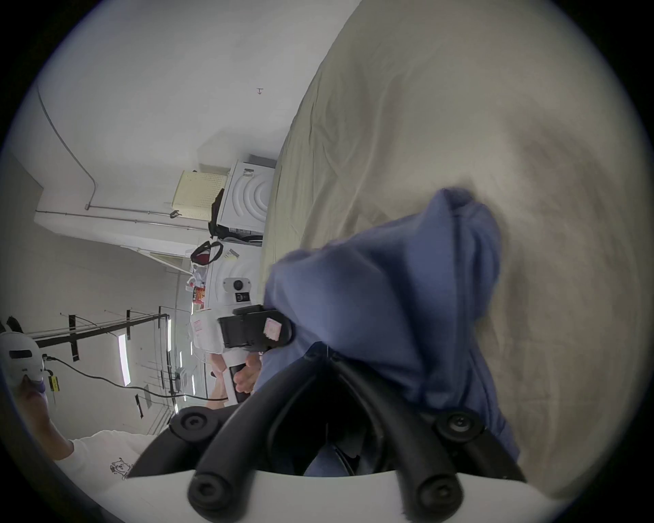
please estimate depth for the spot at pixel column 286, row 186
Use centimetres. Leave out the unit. 54.6
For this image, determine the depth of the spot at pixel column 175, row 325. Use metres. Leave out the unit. 4.799
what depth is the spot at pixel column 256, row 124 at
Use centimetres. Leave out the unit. 107.8
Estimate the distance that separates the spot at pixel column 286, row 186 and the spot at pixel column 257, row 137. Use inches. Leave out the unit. 41.3
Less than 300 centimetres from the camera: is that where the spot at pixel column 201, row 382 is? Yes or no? No.
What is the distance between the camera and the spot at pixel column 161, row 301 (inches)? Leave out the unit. 197.0
